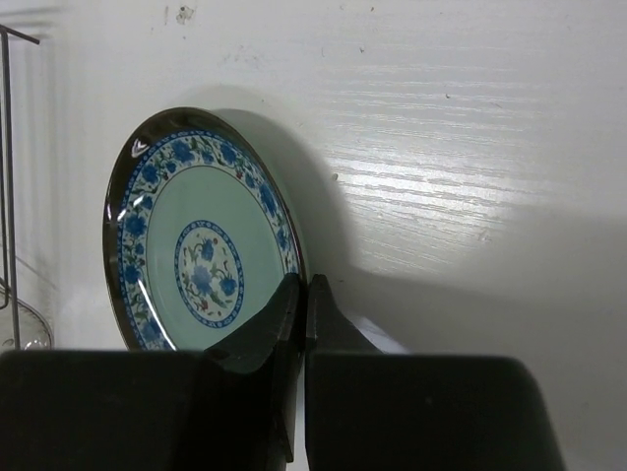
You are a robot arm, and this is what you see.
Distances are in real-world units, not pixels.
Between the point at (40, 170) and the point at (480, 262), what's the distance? 328 mm.
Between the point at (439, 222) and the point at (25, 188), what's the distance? 349 mm.
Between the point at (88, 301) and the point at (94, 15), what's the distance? 189 mm.
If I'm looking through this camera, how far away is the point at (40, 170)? 302 mm.
